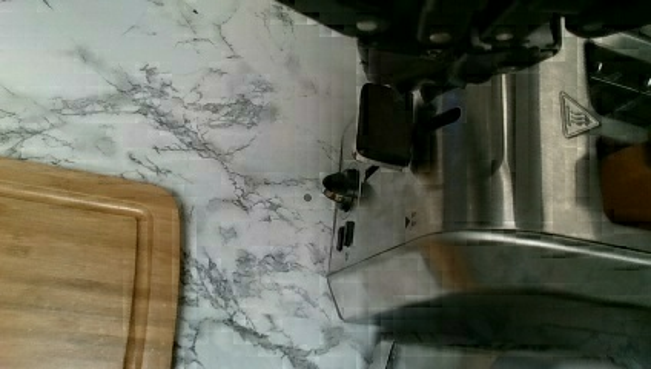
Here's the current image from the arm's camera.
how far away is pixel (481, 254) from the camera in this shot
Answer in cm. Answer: 19.0 centimeters.
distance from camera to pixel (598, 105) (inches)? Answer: 8.2 inches.
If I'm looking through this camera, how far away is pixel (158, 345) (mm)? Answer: 281 millimeters.
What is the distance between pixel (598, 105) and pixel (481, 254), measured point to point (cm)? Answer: 8.6 centimeters.
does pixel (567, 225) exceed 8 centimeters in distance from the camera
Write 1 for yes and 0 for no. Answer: 1
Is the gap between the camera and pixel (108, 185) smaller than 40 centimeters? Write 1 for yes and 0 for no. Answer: 1
